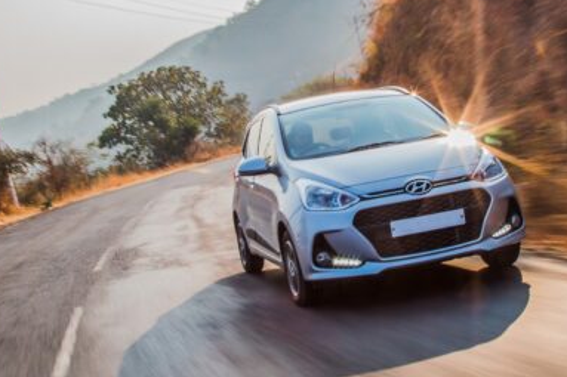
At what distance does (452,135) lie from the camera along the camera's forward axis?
702cm

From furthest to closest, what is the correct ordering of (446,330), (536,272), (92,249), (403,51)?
(403,51) → (92,249) → (536,272) → (446,330)

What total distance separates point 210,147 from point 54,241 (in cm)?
4874

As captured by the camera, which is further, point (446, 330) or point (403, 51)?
point (403, 51)

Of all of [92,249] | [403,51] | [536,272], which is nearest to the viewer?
[536,272]

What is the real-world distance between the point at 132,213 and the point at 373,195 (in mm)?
15555

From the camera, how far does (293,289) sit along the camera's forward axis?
7.05 meters

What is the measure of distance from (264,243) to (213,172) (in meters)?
26.4

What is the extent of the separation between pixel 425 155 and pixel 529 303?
56.0 inches

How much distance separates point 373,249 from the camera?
599 cm

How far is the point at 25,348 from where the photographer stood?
7.43m

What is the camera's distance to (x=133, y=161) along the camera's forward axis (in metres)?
64.9

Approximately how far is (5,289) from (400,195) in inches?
291

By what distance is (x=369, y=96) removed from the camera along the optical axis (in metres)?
8.14

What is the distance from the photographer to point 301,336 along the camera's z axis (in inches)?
235

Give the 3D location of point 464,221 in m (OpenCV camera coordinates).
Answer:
(1.35, 0.25, 6.03)

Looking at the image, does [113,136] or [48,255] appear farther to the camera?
[113,136]

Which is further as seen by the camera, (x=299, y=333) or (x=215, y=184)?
(x=215, y=184)

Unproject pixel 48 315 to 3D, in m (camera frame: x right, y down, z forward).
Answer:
(-2.51, 1.36, 8.91)

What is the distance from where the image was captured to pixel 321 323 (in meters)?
6.23

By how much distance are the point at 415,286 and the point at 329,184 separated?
1.28 m

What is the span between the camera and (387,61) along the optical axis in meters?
19.2

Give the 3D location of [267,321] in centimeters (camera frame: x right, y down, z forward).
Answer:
(-13, 108, 668)
